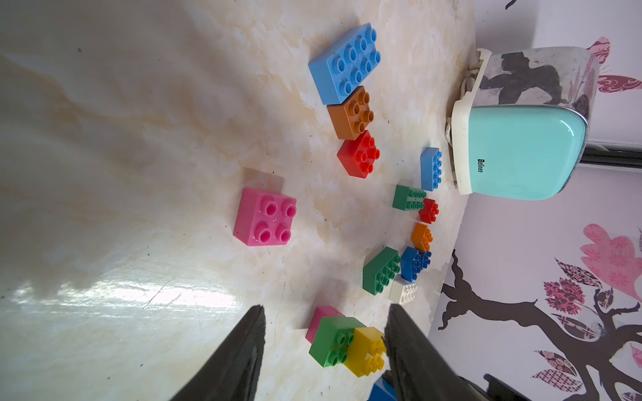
Operator: By the rule that equal-sized things look smaller with distance, which of two equal-sized objects at these positions would seem largest, the green brick near (333,339) or the pink brick near (266,209)?
Robot: the pink brick
Operator: Would a stick that only spans the distance from the camera to the pink brick near (266,209) be long enough to touch the green brick near (333,339) from the camera?
Robot: no
